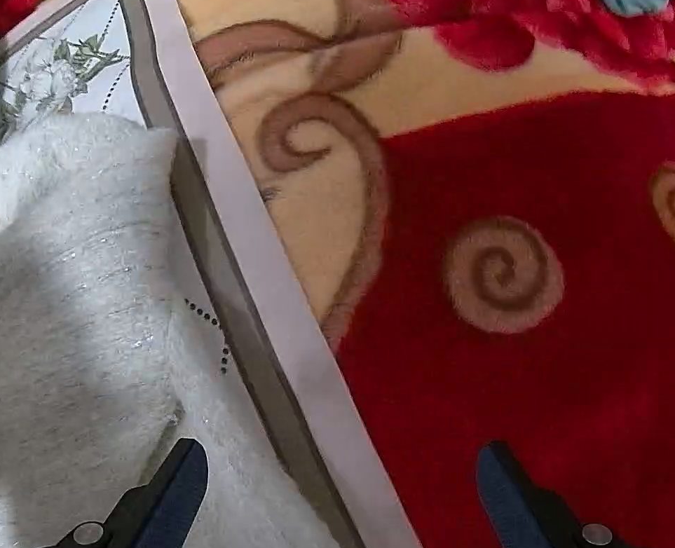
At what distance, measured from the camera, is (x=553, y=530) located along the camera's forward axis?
0.215 ft

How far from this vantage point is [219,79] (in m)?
0.197

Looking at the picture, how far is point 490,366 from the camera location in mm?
158

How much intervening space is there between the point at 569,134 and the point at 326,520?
20.8cm

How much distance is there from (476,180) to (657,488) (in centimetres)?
16.7

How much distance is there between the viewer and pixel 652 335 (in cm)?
15.8

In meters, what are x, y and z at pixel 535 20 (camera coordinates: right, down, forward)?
(0.116, -0.156, 0.205)

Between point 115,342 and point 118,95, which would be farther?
point 118,95

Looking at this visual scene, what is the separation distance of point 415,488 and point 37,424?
0.528ft

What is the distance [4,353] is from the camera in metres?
0.150

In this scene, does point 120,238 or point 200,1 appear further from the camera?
point 200,1

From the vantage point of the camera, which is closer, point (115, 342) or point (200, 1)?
point (115, 342)

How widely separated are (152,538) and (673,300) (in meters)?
0.226

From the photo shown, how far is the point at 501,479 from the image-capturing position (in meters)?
0.086

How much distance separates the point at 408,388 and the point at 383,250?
5.5 centimetres

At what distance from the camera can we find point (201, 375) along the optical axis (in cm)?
14.9

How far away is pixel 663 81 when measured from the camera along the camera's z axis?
0.638 feet

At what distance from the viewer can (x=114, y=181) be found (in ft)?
0.549

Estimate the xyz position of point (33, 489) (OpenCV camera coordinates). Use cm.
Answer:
(-13.4, 8.8, 13.5)

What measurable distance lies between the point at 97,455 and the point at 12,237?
0.110m

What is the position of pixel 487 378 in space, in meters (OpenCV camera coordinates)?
(0.059, 0.040, 0.157)
